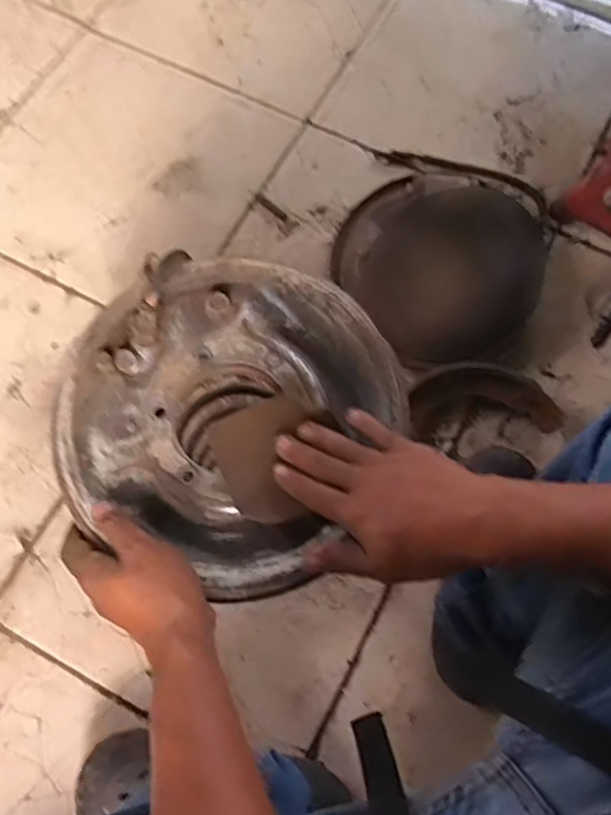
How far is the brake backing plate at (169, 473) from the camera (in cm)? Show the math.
Opposite edges: (296, 269), (105, 549)
Actual span ≈ 26.5 cm
Span in pixels = √((296 − 105)² + (549 − 269)²) = 339 px
Focal length ≈ 640 px
Distance = focal length × actual span / span in pixels = 640 × 26.5 / 339 = 50.0 cm
